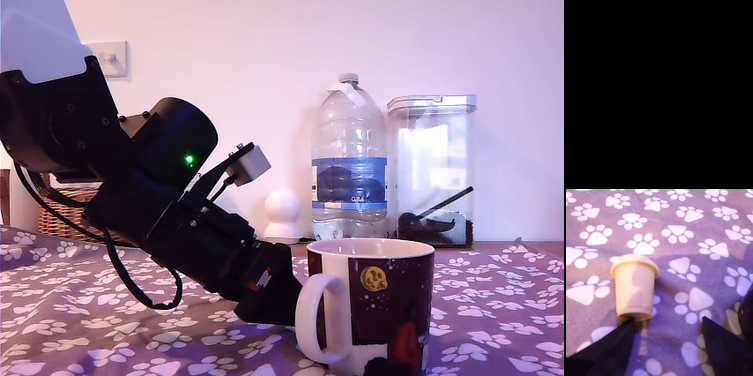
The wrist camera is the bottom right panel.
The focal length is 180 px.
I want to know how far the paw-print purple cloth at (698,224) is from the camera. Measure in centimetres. ~20.7 centimetres
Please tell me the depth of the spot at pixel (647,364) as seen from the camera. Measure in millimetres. ~118 millimetres
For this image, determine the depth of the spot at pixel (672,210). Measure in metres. ~0.219 metres
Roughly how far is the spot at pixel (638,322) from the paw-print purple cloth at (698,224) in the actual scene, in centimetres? ~13.7 centimetres
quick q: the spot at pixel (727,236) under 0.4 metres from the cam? yes
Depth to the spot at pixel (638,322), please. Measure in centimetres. ~13.4 centimetres
